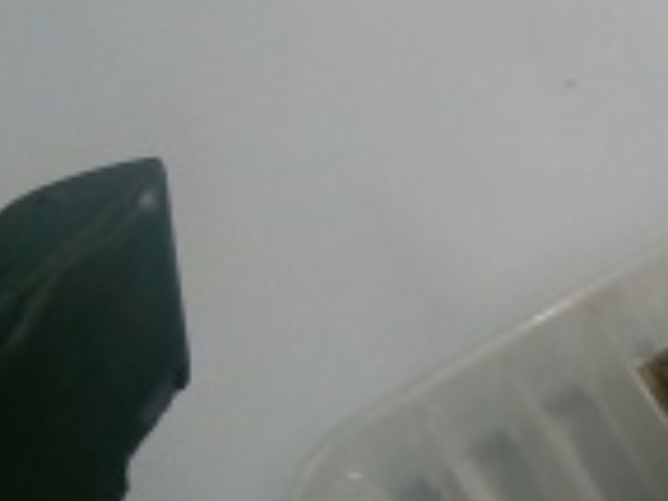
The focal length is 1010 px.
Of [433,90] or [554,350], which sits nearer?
[554,350]

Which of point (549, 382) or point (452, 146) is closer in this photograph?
point (549, 382)

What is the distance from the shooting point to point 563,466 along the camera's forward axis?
284 millimetres

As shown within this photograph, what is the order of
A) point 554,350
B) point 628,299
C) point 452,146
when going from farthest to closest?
point 452,146 > point 554,350 > point 628,299

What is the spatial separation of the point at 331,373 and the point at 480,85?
108mm

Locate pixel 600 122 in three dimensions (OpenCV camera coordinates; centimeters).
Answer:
(8.9, -4.2, 32.8)

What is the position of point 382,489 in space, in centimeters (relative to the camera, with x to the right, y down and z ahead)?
(1.5, 6.6, 29.3)

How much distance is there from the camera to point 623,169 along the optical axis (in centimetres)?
32.0

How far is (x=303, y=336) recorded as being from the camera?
0.315m

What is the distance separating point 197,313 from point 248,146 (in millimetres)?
58

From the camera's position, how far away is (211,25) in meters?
0.368

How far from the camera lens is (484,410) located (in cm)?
29.4

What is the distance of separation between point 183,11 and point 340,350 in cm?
14.1

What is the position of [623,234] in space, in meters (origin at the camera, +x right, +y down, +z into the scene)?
(0.091, -0.004, 0.310)

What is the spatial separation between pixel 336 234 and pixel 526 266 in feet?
0.199

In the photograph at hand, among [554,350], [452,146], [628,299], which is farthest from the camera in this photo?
[452,146]

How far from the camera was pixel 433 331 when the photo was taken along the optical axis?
30.9cm

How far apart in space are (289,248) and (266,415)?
5.2cm

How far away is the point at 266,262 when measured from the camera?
0.327 meters

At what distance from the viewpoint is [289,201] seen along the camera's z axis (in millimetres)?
334

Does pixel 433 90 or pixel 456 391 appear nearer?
pixel 456 391

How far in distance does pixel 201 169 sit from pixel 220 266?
3.6 cm

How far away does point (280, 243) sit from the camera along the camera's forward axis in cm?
32.9
